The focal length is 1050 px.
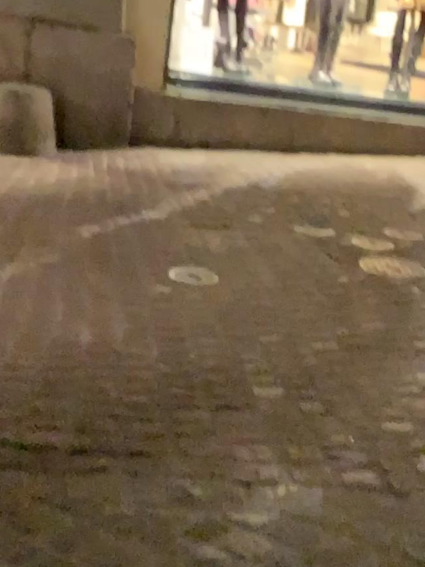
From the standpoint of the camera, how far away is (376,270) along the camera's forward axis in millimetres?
4454

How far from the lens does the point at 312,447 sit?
262 cm

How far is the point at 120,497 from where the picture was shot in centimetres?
228

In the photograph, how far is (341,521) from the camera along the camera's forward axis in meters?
2.25

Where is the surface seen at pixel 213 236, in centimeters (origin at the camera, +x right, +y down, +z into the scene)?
(1, -22, 485)

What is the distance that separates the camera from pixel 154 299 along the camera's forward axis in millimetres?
3789

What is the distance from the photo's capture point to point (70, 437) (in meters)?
2.55

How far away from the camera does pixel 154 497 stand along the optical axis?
229cm

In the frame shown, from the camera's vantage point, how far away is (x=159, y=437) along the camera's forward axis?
2.60m

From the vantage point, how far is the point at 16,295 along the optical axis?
372 centimetres
